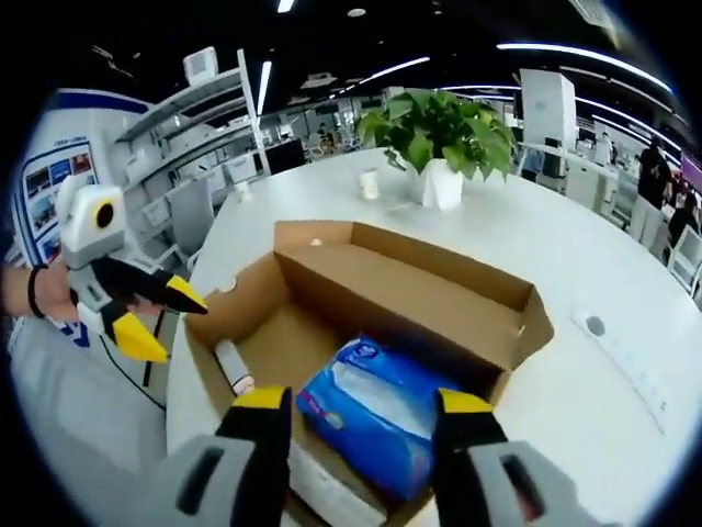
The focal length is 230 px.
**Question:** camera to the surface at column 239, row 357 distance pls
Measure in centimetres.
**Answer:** 23.8 cm.

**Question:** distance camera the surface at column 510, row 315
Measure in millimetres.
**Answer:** 218 mm.

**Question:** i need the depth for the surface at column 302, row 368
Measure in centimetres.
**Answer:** 24.6 cm.

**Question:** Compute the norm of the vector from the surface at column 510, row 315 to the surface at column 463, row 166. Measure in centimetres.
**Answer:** 32.8 cm.

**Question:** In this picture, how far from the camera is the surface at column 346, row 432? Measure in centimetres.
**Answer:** 14.0 cm.

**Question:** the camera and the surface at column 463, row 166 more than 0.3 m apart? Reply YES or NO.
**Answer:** YES.

